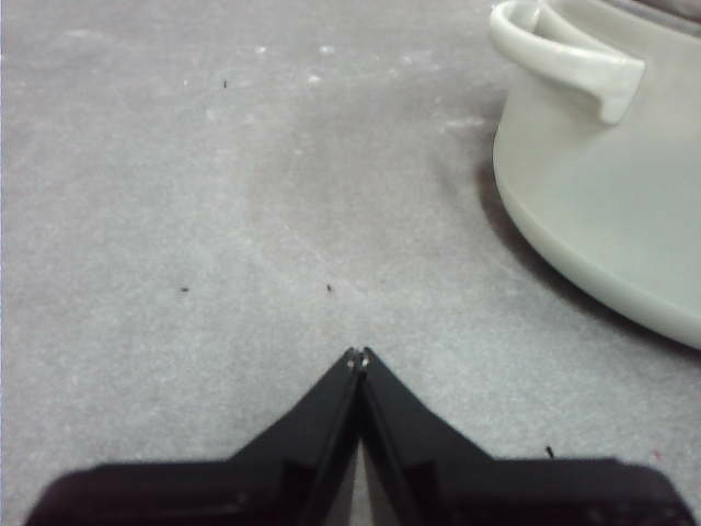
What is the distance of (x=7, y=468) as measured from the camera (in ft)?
0.594

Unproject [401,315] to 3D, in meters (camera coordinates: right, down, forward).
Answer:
(0.021, 0.025, 0.242)

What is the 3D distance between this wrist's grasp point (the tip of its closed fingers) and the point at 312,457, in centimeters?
5.5

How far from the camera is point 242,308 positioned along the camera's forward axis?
241 millimetres

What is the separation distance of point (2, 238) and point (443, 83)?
351 mm

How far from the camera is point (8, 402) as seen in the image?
0.656ft

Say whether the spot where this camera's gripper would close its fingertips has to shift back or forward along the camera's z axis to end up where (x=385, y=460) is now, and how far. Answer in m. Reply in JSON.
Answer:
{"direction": "back", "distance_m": 0.045}

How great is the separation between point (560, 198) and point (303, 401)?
0.170 meters

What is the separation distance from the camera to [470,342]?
232 millimetres

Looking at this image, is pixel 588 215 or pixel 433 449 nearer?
pixel 433 449

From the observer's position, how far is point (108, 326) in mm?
230

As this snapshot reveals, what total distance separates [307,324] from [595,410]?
0.130 meters

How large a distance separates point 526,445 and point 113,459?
157 mm

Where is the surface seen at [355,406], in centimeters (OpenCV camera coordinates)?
(-0.1, 3.2, 11.2)

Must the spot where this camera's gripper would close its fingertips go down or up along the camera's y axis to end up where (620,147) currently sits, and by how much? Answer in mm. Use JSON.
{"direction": "up", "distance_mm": 71}

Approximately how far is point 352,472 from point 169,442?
0.338 ft

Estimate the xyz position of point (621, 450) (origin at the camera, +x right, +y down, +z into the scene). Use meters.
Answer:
(0.103, 0.074, 0.196)

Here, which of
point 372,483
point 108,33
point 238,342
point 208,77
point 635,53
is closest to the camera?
point 372,483

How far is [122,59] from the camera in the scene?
1.483 feet

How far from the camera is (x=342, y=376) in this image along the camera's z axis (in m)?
0.110

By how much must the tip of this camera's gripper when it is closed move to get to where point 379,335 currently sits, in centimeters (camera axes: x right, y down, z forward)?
(1.0, 0.7, 10.0)

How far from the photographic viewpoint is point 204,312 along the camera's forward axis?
9.39 inches

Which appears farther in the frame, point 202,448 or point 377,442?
point 202,448

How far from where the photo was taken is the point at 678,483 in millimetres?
187

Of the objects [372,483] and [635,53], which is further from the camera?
[635,53]

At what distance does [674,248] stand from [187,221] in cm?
24.0

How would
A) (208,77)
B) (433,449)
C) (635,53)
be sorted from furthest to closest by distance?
1. (208,77)
2. (635,53)
3. (433,449)
